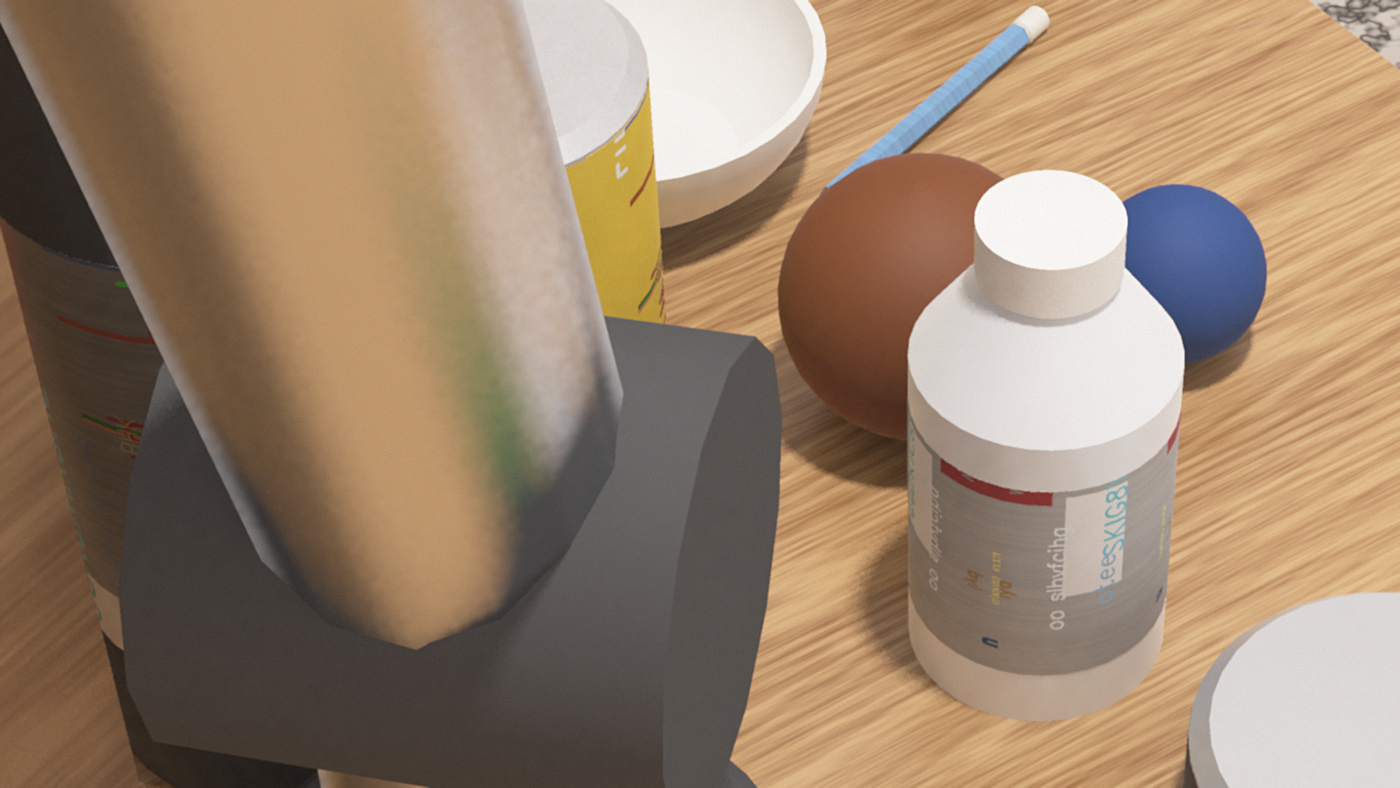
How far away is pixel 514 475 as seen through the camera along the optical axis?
505 mm

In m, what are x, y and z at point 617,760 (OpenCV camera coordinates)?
(-0.013, 0.060, 0.541)

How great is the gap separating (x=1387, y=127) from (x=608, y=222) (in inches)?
9.67

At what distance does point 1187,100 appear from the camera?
87.2 cm

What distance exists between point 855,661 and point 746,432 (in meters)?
0.176

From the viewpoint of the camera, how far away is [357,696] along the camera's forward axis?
0.547 metres

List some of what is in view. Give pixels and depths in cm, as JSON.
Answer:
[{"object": "pencil", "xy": [955, 89], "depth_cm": 86.9}, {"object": "ball", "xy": [1196, 264], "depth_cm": 77.0}]

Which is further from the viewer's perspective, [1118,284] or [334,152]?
[1118,284]

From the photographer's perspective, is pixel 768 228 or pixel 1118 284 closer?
pixel 1118 284

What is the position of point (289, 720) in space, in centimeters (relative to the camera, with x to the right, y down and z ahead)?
(-6.8, 5.4, 55.5)

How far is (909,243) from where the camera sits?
740mm

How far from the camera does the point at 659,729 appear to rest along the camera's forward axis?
1.756ft

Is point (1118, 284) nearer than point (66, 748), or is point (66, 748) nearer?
point (66, 748)

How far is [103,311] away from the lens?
616 mm

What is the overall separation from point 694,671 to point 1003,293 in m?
0.137

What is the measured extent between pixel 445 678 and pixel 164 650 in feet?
0.161

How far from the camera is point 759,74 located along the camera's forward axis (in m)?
0.867

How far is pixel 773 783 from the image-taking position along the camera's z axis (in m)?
0.712
